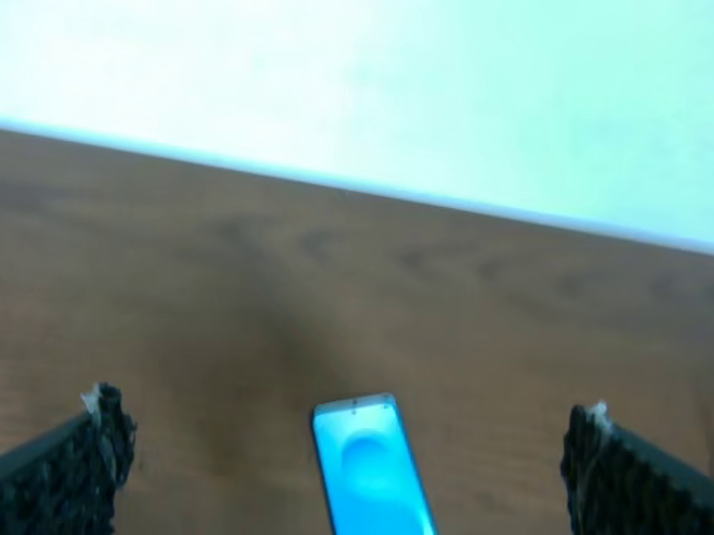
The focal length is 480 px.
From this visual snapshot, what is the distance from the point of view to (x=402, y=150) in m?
0.548

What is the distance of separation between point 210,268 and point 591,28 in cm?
42.0

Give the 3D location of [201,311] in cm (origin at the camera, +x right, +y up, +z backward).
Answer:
(-14.0, -3.9, -43.1)

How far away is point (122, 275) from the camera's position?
1.426 feet

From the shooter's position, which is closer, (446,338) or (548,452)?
(548,452)

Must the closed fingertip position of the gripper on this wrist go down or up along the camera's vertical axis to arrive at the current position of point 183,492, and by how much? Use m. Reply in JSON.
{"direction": "down", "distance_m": 0.126}

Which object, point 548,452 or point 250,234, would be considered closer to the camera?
point 548,452

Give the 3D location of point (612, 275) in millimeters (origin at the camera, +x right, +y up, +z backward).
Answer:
(317, -10, -601)

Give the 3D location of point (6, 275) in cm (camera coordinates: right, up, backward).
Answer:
(-30.0, -0.7, -40.7)

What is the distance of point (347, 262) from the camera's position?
0.510 metres

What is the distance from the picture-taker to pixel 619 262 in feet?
2.040

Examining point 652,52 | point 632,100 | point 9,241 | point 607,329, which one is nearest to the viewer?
point 9,241

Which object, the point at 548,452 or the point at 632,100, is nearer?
the point at 548,452

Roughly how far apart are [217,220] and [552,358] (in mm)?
373

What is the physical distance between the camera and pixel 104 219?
1.535ft

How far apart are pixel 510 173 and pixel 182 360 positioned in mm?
417

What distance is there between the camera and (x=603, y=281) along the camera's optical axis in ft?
1.934

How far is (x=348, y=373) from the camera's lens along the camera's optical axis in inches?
16.88

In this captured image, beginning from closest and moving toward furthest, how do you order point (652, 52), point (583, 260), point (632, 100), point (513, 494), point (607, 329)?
point (513, 494), point (652, 52), point (632, 100), point (607, 329), point (583, 260)

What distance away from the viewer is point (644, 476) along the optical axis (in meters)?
0.077

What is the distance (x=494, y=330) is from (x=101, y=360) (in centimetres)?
36.6

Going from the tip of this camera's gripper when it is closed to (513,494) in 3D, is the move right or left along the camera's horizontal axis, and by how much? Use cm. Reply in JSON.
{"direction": "right", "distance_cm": 13.1}

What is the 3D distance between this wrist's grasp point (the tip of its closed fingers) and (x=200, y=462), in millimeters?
304

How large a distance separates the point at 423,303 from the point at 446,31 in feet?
0.857

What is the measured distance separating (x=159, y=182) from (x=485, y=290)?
14.64 inches

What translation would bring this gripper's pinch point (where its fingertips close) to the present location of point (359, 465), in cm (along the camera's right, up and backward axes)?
(0.3, -12.0, -27.7)

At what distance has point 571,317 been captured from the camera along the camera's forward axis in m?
0.540
